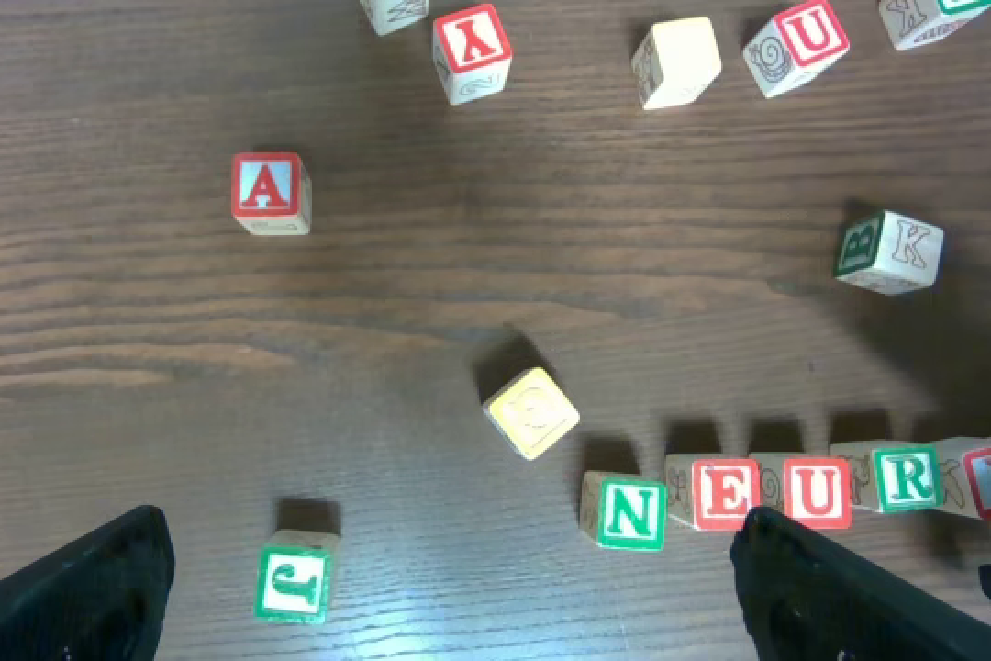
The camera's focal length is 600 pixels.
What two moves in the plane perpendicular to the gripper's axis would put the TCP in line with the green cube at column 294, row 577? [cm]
Left: 6.4 centimetres / down: 12.9 centimetres

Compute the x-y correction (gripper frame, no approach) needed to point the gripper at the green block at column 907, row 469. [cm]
Right: 20.2 centimetres / down: 9.6 centimetres

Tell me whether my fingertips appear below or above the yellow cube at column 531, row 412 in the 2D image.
Below

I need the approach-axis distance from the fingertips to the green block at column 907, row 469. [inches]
5.3 inches

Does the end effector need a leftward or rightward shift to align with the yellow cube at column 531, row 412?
Right

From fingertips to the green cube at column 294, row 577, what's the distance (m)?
0.179 metres

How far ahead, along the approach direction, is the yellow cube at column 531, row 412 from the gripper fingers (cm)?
14.8 centimetres

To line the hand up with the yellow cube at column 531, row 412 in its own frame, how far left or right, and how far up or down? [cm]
Right: 3.6 centimetres / down: 7.4 centimetres

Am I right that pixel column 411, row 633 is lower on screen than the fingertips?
Yes

